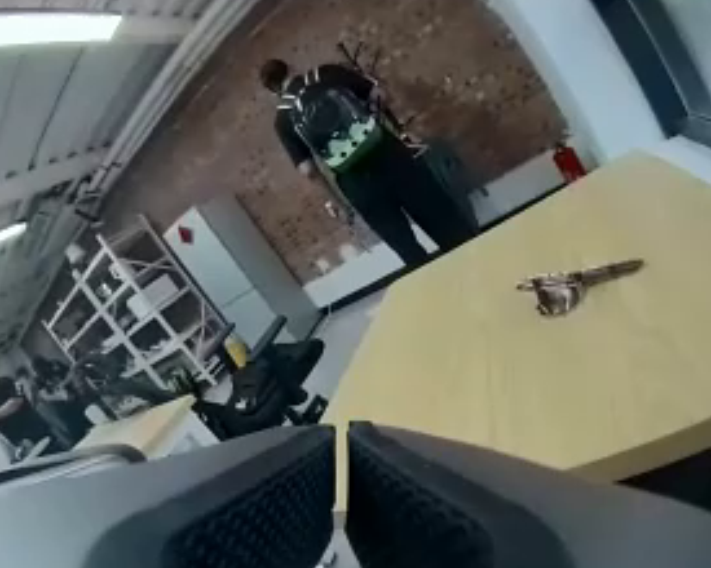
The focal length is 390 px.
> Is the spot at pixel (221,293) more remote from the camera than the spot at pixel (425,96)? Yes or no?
yes
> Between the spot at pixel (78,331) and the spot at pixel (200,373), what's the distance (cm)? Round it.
approximately 197cm
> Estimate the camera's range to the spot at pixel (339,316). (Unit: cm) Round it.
approximately 343cm
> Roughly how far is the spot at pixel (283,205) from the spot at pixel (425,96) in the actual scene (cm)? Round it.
approximately 152cm
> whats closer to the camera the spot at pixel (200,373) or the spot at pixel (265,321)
the spot at pixel (265,321)
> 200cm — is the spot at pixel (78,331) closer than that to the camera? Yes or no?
no
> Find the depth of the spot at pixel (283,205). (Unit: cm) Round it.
approximately 333cm
